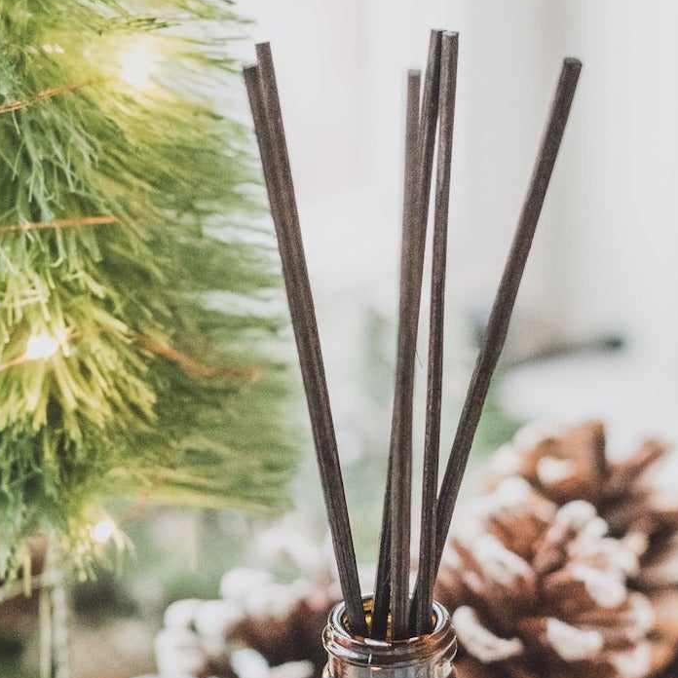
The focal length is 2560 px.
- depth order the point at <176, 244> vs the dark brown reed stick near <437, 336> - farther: the point at <176, 244>
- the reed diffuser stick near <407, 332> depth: 45 cm
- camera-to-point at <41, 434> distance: 56 cm
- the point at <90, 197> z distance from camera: 54 cm
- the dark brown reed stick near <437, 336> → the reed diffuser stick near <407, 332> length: 1 cm
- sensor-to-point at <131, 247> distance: 56 cm
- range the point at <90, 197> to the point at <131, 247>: 2 cm
